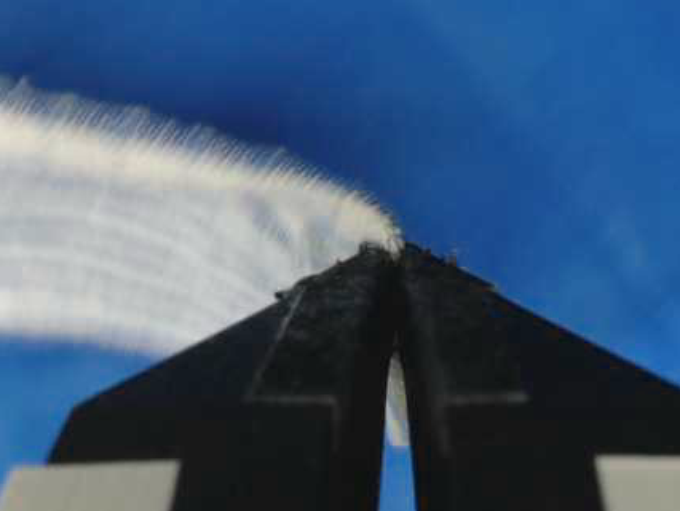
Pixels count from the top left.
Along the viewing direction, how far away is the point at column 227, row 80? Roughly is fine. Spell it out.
Thirty-two centimetres

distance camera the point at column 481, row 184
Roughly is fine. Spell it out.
Thirty-one centimetres

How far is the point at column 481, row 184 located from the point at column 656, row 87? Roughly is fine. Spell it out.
Six centimetres

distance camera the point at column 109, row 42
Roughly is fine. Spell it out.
Thirty-two centimetres

